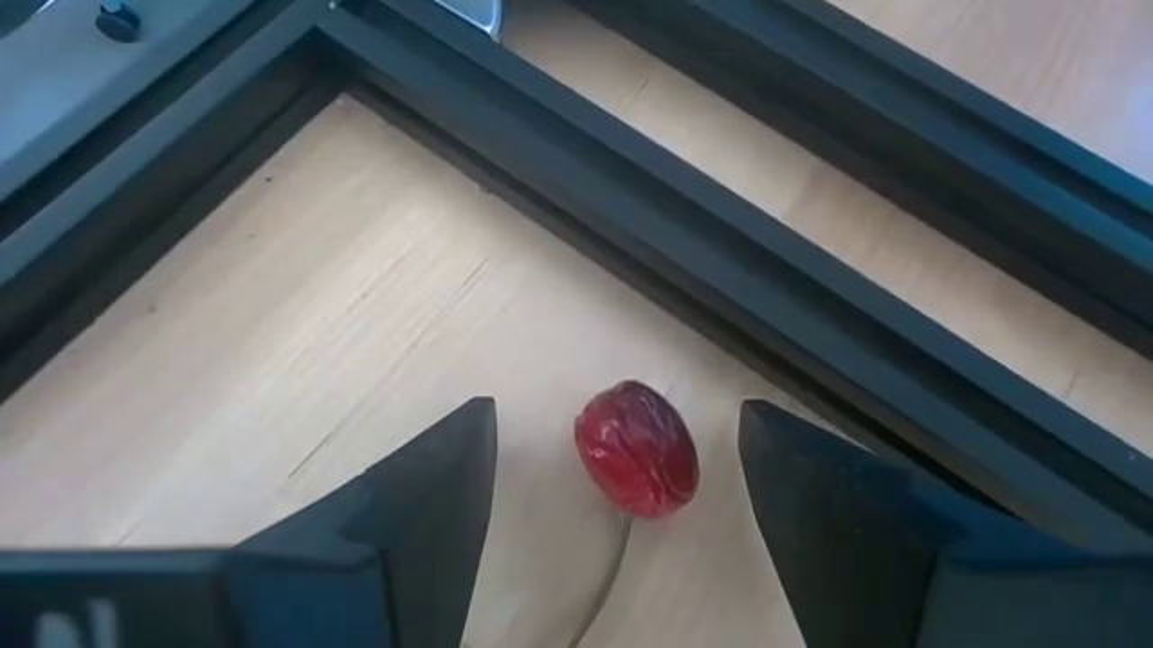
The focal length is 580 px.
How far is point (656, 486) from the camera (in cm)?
10.6
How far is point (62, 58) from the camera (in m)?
0.152
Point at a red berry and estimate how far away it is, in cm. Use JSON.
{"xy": [635, 449], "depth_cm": 10.7}
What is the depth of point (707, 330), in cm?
13.1
